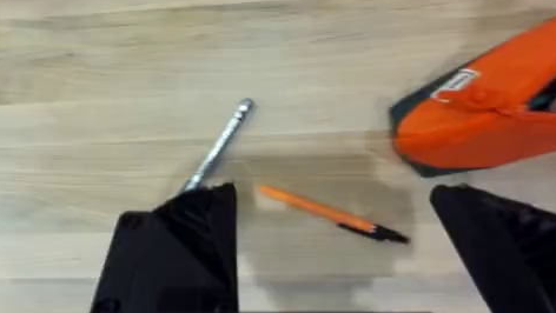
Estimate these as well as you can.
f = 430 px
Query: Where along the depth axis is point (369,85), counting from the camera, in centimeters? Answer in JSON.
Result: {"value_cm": 43.2}
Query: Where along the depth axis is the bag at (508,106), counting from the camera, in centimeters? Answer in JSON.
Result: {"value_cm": 33.1}
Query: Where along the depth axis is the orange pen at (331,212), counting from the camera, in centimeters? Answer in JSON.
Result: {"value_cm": 41.6}
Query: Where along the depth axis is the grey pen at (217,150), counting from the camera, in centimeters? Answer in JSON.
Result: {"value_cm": 42.3}
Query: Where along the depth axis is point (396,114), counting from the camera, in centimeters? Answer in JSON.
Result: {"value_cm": 41.8}
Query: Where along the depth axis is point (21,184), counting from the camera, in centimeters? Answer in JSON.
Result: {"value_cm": 42.6}
